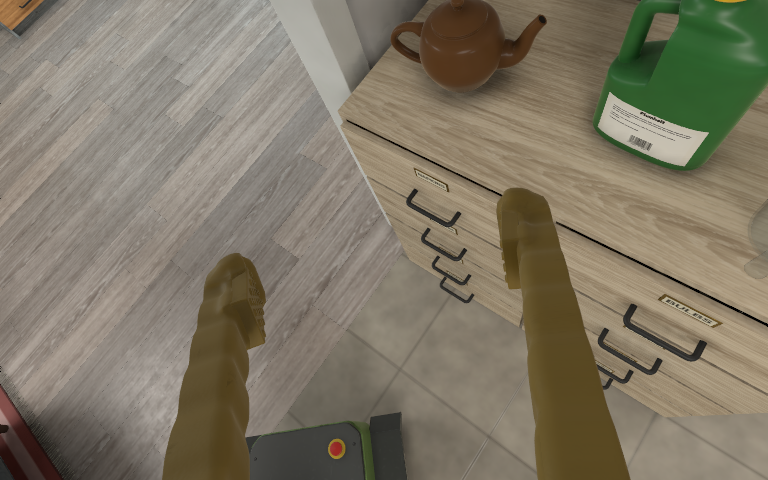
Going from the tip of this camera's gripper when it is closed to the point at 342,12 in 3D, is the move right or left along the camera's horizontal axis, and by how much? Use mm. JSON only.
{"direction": "left", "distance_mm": 69}

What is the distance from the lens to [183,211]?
73.83 inches

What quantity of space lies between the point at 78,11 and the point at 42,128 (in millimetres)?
942

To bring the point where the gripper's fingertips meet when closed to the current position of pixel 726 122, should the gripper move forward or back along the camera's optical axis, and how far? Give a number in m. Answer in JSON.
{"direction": "forward", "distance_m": 0.327}

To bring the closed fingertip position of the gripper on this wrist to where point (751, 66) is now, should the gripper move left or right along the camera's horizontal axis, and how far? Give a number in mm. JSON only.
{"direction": "right", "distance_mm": 372}

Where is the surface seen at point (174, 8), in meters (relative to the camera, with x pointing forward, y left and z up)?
(2.499, 1.226, 1.355)

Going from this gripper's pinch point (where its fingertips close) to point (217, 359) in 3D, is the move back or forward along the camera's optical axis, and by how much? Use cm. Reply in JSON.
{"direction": "back", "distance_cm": 6.3}

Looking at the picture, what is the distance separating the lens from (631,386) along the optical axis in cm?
106.8

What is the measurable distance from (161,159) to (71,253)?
57.8 cm

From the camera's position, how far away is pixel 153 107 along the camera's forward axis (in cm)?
219.6

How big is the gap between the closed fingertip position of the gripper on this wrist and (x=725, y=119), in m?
0.533

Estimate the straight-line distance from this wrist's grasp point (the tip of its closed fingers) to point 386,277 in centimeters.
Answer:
136.3

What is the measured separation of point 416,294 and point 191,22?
2.072 m

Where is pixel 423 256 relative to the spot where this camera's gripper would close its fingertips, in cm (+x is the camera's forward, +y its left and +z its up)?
(111.4, -12.2, -4.6)

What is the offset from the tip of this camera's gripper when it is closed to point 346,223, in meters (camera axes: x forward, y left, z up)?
(1.483, 0.143, 0.067)

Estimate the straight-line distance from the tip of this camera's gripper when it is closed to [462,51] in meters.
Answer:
0.569

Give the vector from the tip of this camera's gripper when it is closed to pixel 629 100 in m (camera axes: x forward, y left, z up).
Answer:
(0.380, -0.321, 0.184)

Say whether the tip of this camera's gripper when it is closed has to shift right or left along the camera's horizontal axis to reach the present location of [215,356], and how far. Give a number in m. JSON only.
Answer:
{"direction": "left", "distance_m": 0.042}

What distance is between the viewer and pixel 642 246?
57.6 cm

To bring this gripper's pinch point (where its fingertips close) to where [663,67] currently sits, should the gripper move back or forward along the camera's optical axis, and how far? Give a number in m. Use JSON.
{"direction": "forward", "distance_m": 0.310}
